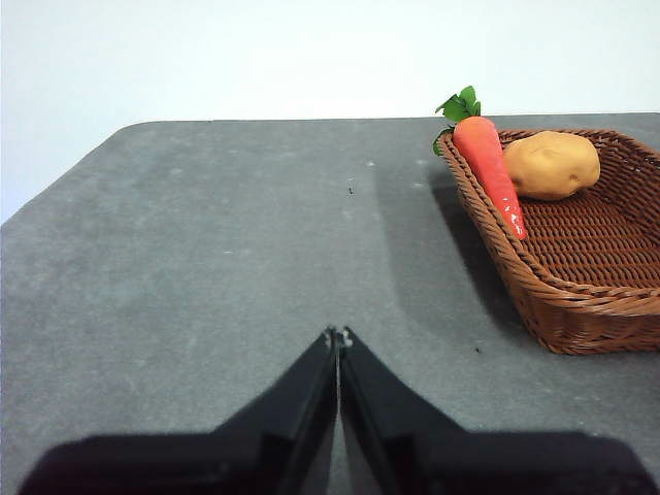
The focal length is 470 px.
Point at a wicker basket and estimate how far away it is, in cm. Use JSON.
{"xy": [579, 241], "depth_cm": 38.6}
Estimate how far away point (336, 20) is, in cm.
67.6
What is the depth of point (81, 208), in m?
0.464
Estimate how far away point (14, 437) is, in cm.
24.1
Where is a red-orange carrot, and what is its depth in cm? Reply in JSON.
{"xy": [475, 138], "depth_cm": 43.0}
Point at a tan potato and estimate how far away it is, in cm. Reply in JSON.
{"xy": [551, 164], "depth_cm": 41.7}
